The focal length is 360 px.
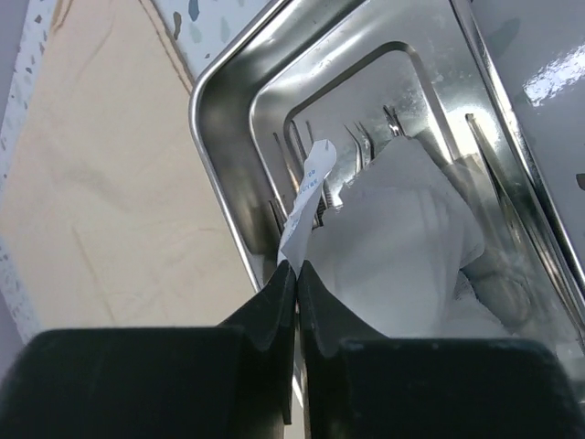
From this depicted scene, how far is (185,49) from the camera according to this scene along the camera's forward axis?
0.269 m

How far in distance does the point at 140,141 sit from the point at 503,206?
0.295 metres

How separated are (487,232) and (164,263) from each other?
0.281m

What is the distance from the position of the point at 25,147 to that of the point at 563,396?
24.82 inches

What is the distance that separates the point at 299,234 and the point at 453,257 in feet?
0.238

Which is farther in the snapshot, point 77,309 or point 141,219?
point 77,309

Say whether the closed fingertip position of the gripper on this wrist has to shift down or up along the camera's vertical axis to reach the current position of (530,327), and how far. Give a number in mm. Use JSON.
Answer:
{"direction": "down", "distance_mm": 31}

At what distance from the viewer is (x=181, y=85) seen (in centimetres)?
27.6

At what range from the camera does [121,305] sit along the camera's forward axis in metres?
0.420

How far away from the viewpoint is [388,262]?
16.0 cm

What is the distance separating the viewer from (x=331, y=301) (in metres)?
0.098

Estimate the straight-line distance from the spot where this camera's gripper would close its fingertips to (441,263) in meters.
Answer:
0.063

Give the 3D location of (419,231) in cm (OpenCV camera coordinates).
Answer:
(5.3, 0.3, 15.8)

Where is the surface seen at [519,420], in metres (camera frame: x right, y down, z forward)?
(0.018, 0.016, 0.029)

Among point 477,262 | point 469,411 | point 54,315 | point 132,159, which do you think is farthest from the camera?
point 54,315

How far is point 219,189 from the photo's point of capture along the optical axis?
221 mm

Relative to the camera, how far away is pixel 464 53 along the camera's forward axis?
0.162 m

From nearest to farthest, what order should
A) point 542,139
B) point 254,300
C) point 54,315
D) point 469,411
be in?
point 469,411, point 254,300, point 542,139, point 54,315

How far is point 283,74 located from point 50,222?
0.448m

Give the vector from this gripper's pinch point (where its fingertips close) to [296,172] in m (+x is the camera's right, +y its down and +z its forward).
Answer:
(-0.001, -0.052, 0.083)

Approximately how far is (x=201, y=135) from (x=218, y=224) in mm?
87

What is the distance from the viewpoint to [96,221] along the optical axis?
411 millimetres

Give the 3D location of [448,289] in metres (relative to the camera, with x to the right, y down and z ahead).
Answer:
(0.064, 0.028, 0.154)

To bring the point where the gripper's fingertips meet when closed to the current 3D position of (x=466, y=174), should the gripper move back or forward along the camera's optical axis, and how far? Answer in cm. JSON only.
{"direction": "forward", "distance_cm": 2.4}

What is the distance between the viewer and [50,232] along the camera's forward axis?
506 mm

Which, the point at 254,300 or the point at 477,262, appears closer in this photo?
the point at 254,300

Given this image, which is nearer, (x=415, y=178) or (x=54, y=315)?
(x=415, y=178)
